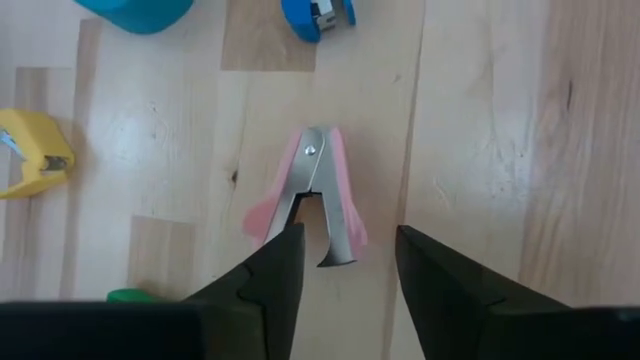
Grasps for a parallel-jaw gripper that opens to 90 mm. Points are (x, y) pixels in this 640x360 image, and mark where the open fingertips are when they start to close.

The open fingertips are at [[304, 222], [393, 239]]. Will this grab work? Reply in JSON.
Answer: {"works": true}

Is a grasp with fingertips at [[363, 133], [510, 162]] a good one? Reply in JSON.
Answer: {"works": false, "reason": "misses"}

